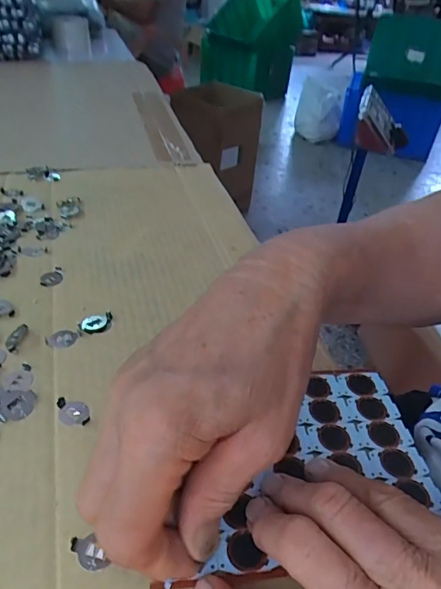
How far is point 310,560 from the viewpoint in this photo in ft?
0.54

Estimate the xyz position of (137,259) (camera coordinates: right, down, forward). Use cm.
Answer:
(-7.1, -3.0, 38.9)

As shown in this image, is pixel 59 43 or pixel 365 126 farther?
pixel 365 126

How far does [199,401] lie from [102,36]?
119.2 centimetres

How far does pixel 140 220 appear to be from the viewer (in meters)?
0.44

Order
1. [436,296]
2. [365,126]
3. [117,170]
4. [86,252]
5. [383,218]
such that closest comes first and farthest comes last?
[383,218] < [436,296] < [86,252] < [117,170] < [365,126]

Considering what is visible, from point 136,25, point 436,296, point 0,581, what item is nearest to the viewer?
point 0,581

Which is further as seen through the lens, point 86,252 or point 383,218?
point 86,252

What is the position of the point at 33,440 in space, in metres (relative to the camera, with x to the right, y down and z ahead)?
(-0.100, 0.078, 0.246)

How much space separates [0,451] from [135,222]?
0.819 feet

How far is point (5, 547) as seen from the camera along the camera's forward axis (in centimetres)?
20.3

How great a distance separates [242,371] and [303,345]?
2.8 centimetres

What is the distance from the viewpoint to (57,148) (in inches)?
25.61

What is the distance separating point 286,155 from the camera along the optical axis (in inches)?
109.65

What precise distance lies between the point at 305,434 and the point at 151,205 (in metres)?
0.29

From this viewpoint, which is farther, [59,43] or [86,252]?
[59,43]

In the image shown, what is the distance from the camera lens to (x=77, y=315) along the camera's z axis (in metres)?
0.32

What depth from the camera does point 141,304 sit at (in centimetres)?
34.3

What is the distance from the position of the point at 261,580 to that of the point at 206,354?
0.11 m

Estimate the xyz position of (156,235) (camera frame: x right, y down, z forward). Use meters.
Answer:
(-0.059, -0.054, 0.420)

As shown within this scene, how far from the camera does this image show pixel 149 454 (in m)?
0.15

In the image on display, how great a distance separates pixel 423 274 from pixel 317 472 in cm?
12.6

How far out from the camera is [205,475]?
0.18 metres
